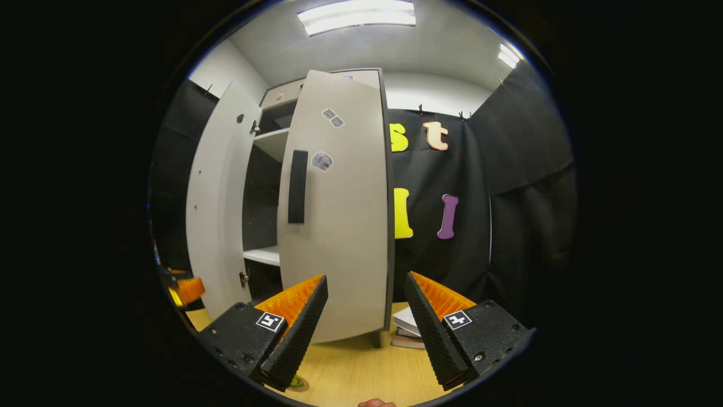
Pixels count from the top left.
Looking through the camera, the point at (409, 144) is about 34 in away.
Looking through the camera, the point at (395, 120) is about 33 in away.
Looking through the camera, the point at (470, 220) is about 33 in away.
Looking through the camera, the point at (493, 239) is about 31 in away.
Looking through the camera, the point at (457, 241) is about 33 in away.
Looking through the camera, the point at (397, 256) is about 33 in away.
